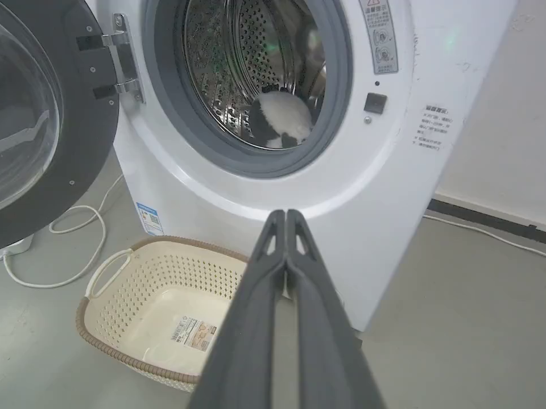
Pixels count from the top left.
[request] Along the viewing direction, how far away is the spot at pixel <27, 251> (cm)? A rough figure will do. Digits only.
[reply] 75
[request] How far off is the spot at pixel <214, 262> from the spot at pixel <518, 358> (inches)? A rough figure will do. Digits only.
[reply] 26
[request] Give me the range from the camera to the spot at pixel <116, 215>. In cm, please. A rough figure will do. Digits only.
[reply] 87
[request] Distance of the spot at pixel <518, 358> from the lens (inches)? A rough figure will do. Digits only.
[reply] 22
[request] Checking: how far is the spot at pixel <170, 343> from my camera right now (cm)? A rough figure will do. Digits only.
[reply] 57
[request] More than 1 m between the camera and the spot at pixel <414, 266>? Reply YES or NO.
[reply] NO
